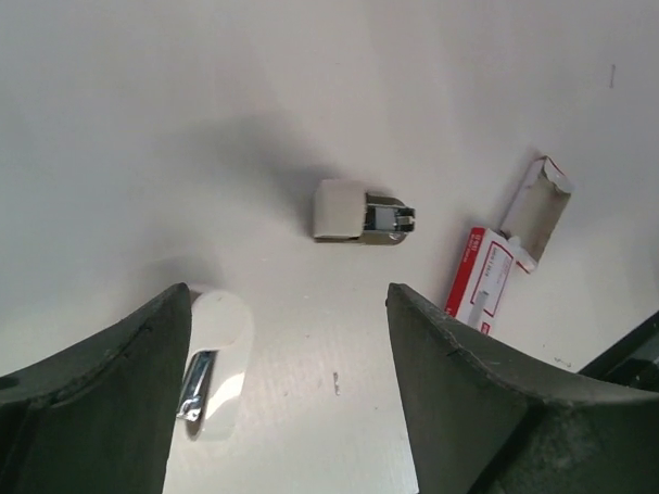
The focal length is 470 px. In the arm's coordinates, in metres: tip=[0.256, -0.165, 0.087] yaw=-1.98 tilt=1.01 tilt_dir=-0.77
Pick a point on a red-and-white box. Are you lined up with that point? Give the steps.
Red-and-white box: pixel (489, 257)
Where the gripper would land, going straight down: (229, 286)
Error right in the picture ≈ 0.172 m
Error up in the picture ≈ 0.009 m
Picture right, in the arm's axes = (cos(yaw), sin(yaw)) = (cos(-1.98), sin(-1.98)) = (-0.398, -0.917)
Picture up, in the arm's axes = (-sin(yaw), cos(yaw)) = (0.917, -0.398)
Move = error right · picture right + error up · picture up = 0.172 · (-0.398, -0.917) + 0.009 · (0.917, -0.398) = (-0.060, -0.161) m
Target = tip + move = (0.256, -0.165) + (-0.060, -0.161) = (0.196, -0.326) m
Distance to move = √((-0.060)² + (-0.161)²) = 0.172 m
Lined up (within 0.02 m)? 0.172 ≥ 0.02, so no
